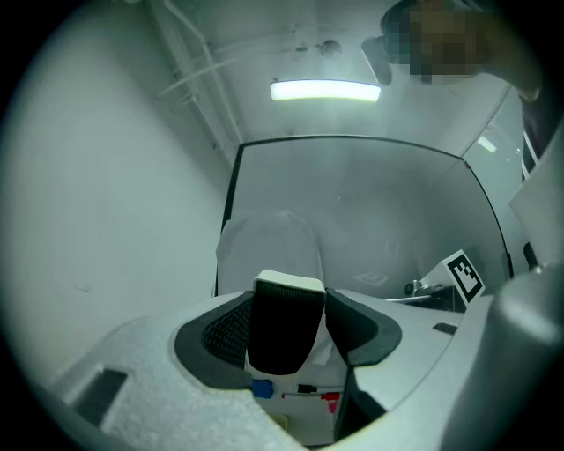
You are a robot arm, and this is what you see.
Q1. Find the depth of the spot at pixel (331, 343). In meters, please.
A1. Approximately 0.181 meters.

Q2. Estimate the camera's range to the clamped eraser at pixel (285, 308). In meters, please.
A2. Approximately 0.093 meters.

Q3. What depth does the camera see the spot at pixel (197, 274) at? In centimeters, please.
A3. Approximately 145.2 centimeters.

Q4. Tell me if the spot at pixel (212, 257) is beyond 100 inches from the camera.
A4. No.

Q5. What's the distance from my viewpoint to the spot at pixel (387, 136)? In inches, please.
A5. Approximately 76.2 inches.

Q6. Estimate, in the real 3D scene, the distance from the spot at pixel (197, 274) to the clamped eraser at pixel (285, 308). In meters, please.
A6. Approximately 1.826 meters.

